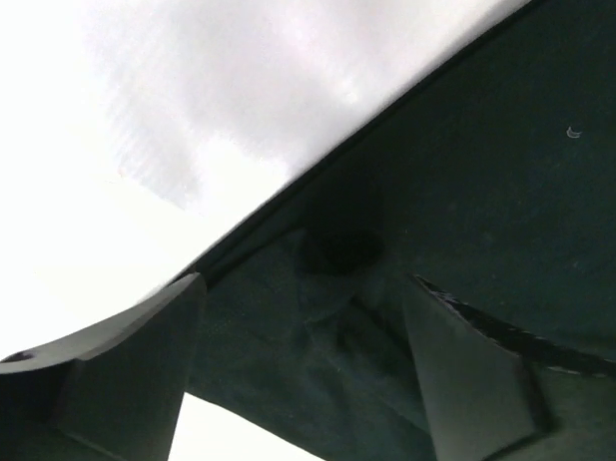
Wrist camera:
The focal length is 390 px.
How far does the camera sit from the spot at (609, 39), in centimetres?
12.9 cm
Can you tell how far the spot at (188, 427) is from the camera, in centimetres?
24.5 cm
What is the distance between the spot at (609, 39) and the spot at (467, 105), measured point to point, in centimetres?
4.7 cm
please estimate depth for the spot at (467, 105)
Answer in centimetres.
13.8 cm
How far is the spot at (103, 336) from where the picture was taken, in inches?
3.4 in
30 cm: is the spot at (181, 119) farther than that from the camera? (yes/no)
no
